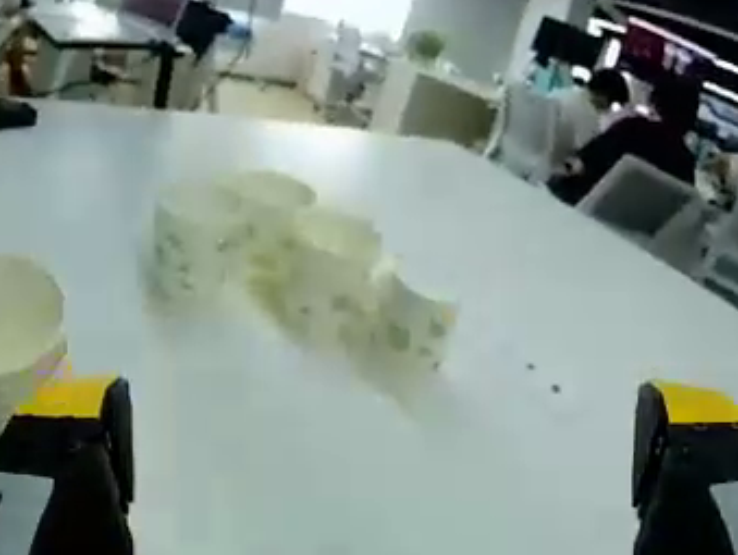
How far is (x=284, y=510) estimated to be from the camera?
226 mm

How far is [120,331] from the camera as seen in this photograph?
292 mm

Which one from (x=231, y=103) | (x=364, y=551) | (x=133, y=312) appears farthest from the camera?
(x=231, y=103)

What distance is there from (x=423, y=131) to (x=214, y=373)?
406.9 cm

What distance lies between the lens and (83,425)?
80 mm

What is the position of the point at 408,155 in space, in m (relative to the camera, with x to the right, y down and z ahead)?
(0.081, -0.248, 0.915)

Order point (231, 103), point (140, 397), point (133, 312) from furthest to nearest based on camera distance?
point (231, 103)
point (133, 312)
point (140, 397)

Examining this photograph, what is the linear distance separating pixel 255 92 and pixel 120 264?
4.384 metres

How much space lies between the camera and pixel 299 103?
4.366 m

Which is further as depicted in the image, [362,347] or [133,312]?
[362,347]

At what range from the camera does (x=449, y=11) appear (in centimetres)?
527.3

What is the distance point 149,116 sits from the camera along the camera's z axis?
673mm

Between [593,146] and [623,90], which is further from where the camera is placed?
[623,90]

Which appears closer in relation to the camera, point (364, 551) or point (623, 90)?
point (364, 551)

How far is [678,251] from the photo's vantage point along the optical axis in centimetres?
194.8

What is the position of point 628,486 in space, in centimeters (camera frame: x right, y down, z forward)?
(19.2, 17.3, 29.0)

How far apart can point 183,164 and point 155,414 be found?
398mm

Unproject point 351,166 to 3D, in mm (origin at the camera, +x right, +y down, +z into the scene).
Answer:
(-29, -185, 753)

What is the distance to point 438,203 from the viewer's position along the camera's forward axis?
0.719 metres

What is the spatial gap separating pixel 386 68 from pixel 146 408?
4.387 meters

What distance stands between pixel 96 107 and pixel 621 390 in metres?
0.829

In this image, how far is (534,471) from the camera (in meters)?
0.293

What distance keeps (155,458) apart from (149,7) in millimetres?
939
